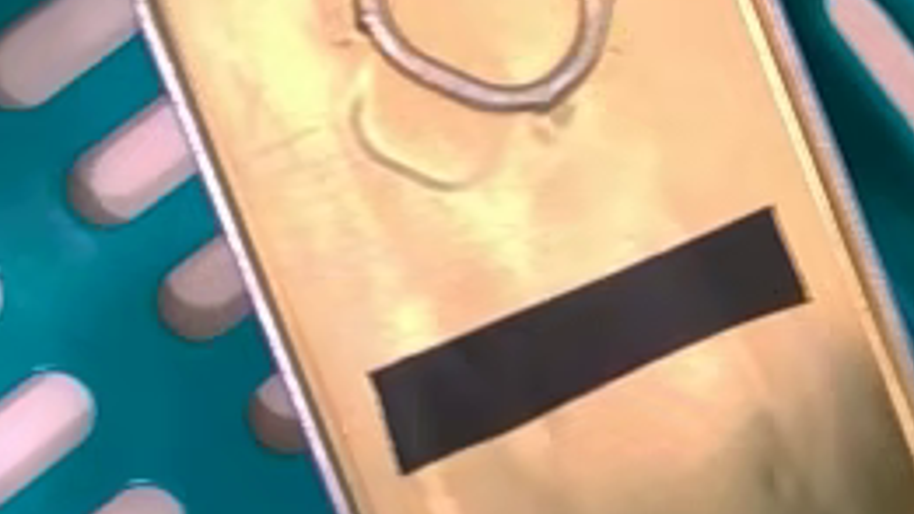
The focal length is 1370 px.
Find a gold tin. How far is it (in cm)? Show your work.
Location: (485, 71)
Edges: (274, 352), (823, 139)
Size in pixels = √((823 - 274)² + (352 - 139)²) = 589 px
Physical size ≈ 5.7 cm
Distance = focal length × physical size / size in pixels = 1370 × 5.7 / 589 = 13.3 cm
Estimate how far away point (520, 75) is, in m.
0.130
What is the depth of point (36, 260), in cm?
16.7
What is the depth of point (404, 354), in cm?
12.8
